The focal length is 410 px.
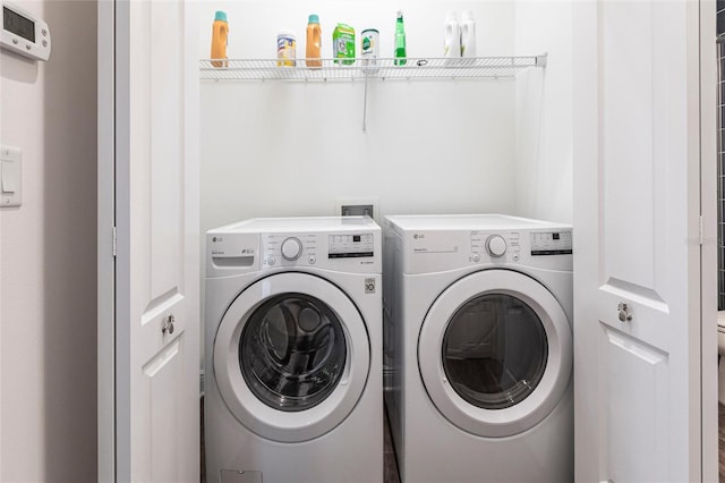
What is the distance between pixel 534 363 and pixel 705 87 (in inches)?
36.2

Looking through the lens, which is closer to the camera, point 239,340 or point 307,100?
point 239,340

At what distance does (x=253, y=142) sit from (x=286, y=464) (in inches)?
56.8

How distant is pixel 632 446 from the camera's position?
1.03 metres

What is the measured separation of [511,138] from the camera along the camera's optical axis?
2.12m

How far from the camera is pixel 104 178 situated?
2.51ft

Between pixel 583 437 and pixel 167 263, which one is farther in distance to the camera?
pixel 583 437

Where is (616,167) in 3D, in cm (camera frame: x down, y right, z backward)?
(-19, 65, -106)

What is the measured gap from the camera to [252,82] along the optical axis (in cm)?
203

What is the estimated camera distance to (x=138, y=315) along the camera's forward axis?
823 millimetres

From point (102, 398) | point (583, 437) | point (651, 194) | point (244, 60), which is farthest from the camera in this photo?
point (244, 60)

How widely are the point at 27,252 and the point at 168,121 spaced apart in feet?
1.39

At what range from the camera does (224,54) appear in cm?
184

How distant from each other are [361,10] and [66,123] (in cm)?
162

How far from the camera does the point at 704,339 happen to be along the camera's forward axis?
0.85 m

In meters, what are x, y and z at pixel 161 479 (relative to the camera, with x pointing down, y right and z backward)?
(0.56, -0.47, -0.96)

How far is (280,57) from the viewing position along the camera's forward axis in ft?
6.06

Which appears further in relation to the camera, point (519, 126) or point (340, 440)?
point (519, 126)

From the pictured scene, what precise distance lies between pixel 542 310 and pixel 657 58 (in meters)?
0.76

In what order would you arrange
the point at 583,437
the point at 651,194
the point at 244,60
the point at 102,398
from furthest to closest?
the point at 244,60 → the point at 583,437 → the point at 651,194 → the point at 102,398

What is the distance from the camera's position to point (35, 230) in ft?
2.48

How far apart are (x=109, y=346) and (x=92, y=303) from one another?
0.23 m

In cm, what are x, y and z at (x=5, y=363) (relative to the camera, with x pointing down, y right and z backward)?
(20, -60, -69)
